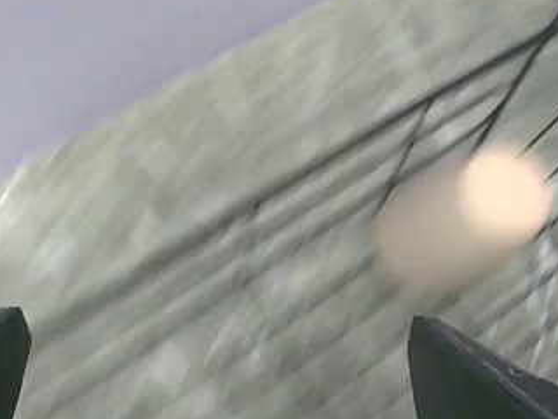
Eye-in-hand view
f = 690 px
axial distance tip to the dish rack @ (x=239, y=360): 5.9 inches
